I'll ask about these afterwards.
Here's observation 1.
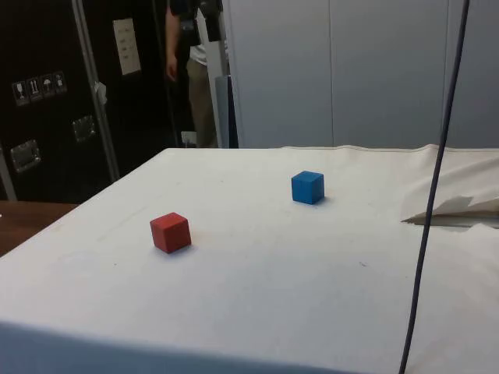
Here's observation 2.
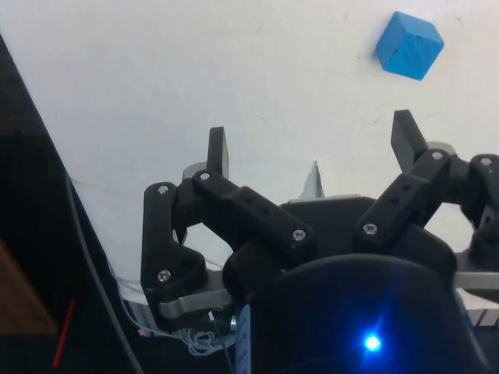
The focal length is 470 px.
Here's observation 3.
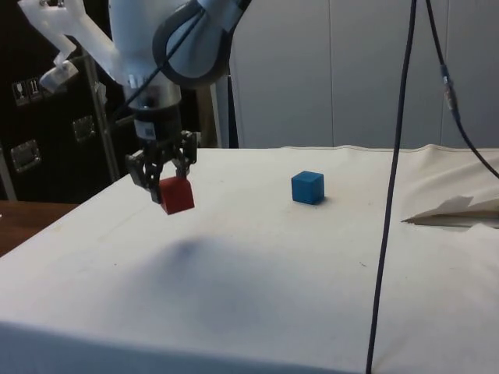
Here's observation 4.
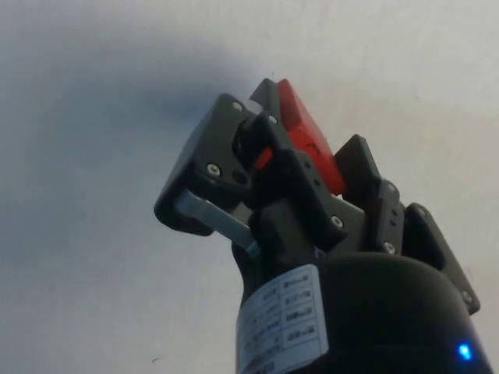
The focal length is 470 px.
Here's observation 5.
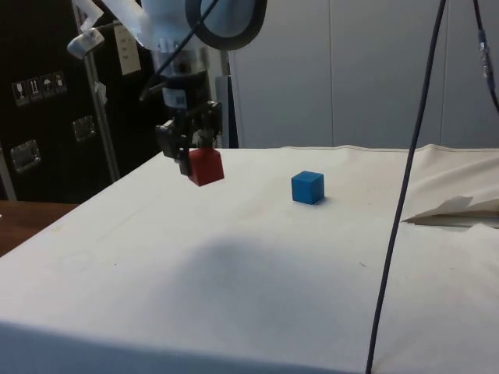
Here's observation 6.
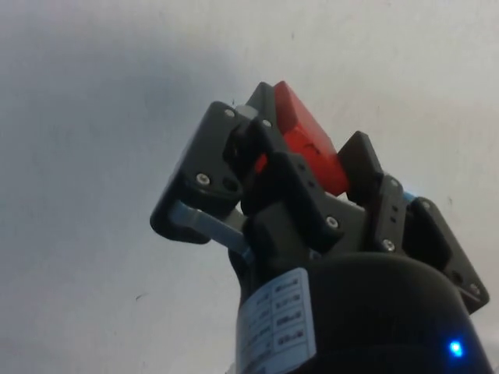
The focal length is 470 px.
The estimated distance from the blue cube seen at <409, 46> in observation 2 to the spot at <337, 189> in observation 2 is 27.4 centimeters.
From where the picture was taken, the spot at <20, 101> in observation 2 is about 154.2 centimeters away.
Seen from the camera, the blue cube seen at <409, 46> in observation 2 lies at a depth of 51.8 centimeters.
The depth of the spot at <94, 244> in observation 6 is 45.3 centimeters.
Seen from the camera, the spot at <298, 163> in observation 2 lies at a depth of 70.4 centimeters.
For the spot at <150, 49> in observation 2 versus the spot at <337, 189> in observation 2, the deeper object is the spot at <337, 189> in observation 2.
